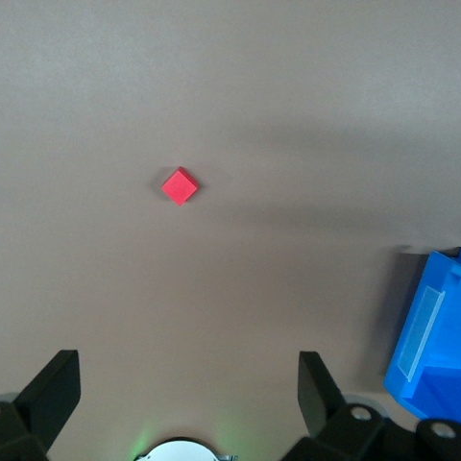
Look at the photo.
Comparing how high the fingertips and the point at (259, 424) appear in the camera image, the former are higher.
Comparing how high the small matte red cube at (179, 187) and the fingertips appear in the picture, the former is higher.
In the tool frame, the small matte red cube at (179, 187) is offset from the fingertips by 1.4 inches to the left, 3.8 inches up and 13.8 inches forward.
